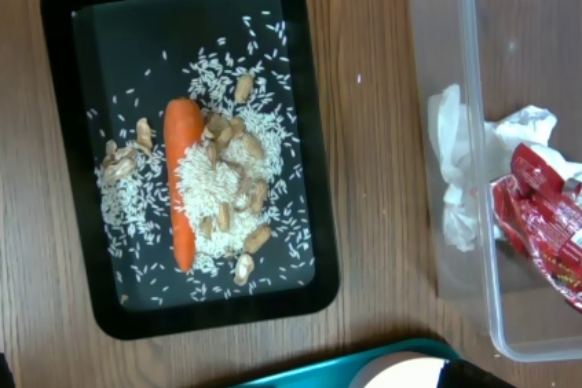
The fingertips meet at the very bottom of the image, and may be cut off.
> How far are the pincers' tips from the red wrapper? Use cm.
30.7 cm
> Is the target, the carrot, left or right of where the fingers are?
left
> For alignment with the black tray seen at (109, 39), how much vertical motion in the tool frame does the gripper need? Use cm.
up by 4.6 cm
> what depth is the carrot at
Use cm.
32.9 cm
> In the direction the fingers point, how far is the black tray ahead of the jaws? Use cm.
30.5 cm
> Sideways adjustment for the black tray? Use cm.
left by 9.1 cm
